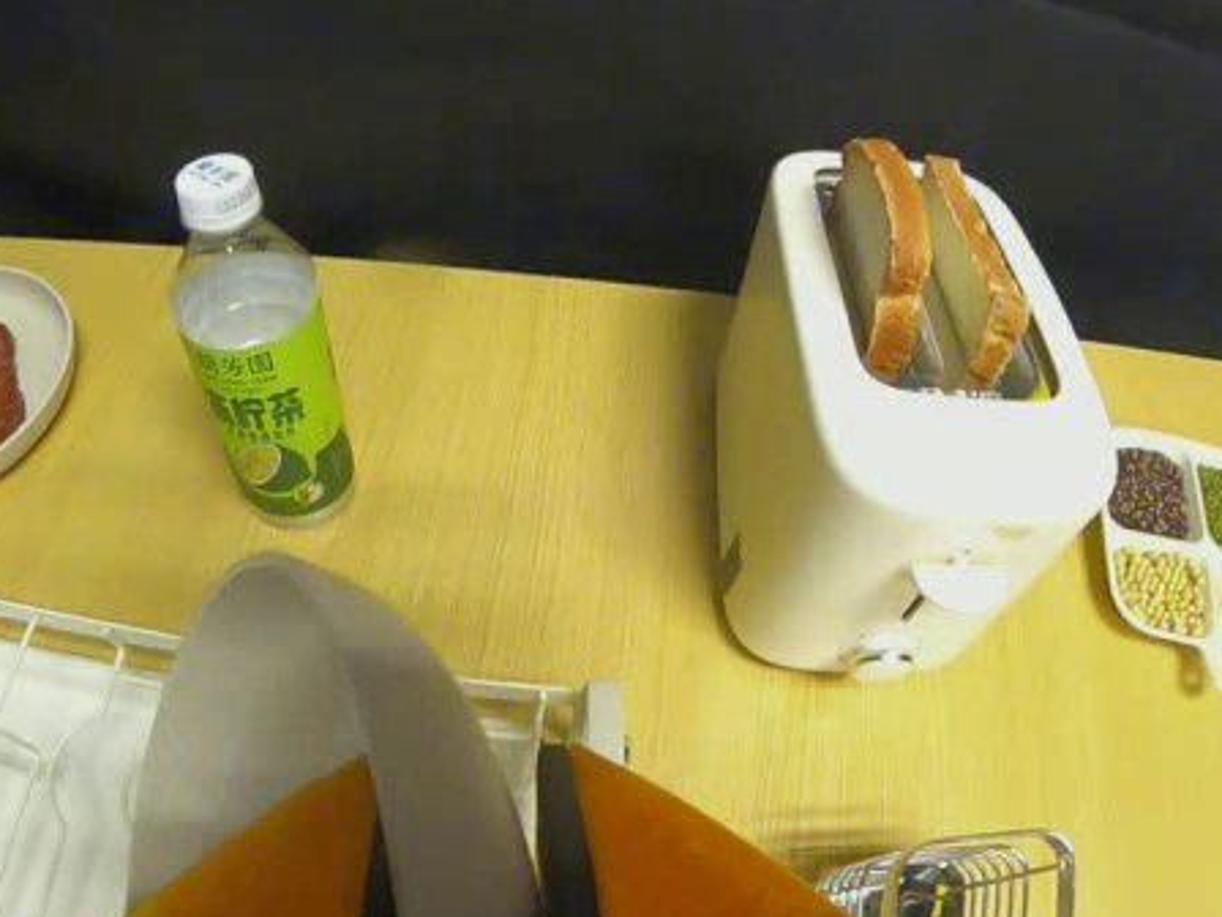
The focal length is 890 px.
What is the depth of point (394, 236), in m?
0.620
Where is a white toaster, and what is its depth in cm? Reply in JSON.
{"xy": [874, 517], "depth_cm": 27.0}
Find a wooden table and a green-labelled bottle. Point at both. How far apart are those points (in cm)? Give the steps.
Wooden table: pixel (574, 473), depth ≈ 45.4 cm
Green-labelled bottle: pixel (260, 350), depth ≈ 32.4 cm
Gap in the image plane ≈ 14.3 cm
Depth gap = 45.4 - 32.4 = 13.0 cm
Straight-line distance = √(gap in the image plane² + depth gap²) = √(14.3² + 13.0²) = 19.3 cm
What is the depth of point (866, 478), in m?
0.265
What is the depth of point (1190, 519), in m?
0.398
